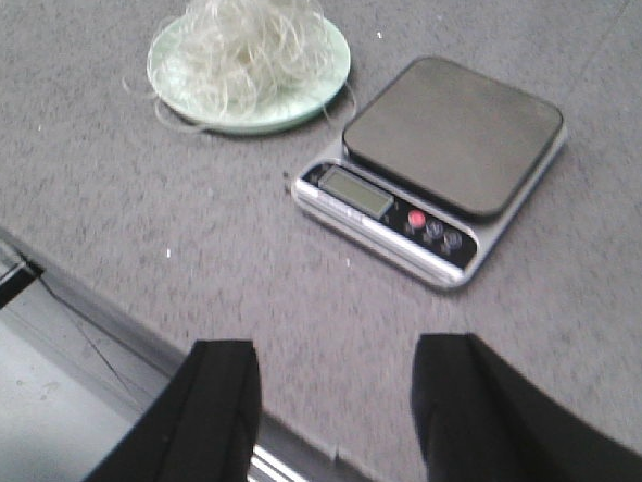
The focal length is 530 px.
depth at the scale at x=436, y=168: 39 cm
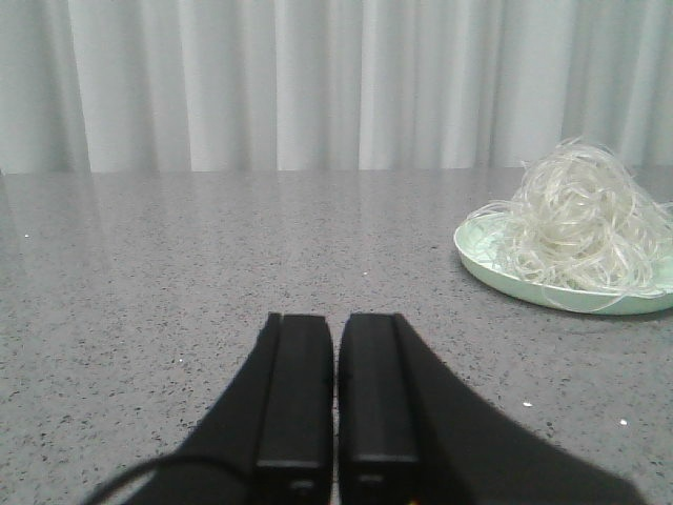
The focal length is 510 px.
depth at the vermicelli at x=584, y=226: 36 cm
